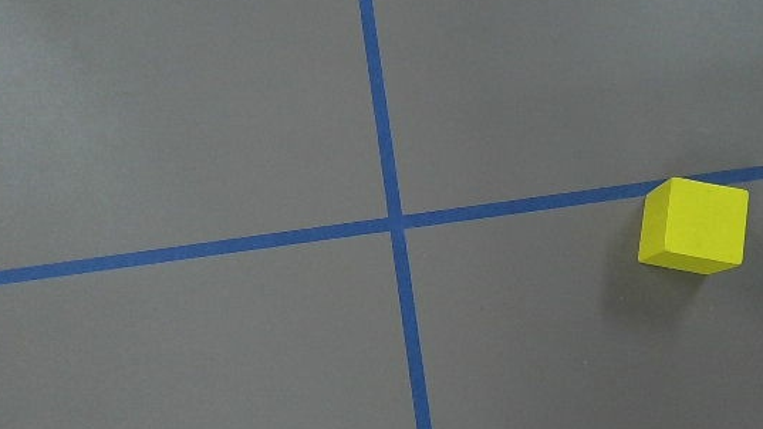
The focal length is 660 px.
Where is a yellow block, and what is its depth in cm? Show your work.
Position in the image: (694, 220)
Edges: (642, 219), (745, 233)
Apparent size = √((745 − 642)² + (233 − 219)²) = 104 px
True size ≈ 6.5 cm
Depth = focal length × true size ÷ apparent size = 660 × 6.5 ÷ 104 = 41.2 cm
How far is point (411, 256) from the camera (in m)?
0.466
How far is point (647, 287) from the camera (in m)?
0.460
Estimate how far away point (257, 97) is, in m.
0.487
